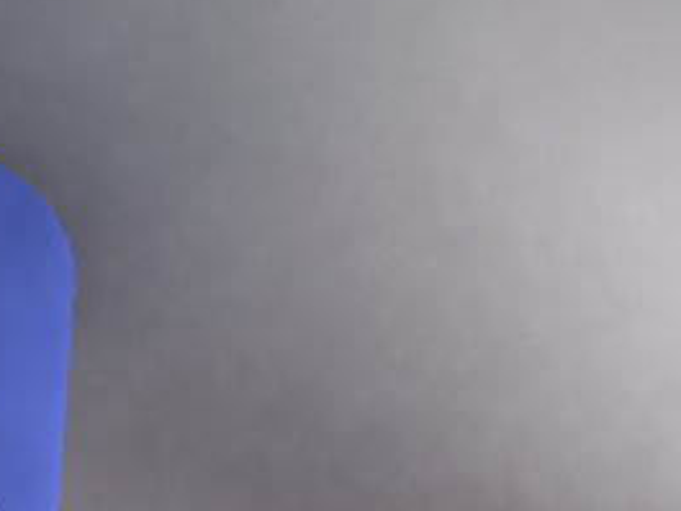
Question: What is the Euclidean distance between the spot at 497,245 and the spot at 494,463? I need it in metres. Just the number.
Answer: 0.063

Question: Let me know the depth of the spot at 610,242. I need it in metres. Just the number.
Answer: 0.244

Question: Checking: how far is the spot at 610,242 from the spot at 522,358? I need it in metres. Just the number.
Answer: 0.035

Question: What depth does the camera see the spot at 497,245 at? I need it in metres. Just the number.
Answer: 0.242

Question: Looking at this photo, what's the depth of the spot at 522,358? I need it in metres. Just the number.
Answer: 0.256

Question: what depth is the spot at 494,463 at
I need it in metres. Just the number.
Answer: 0.268

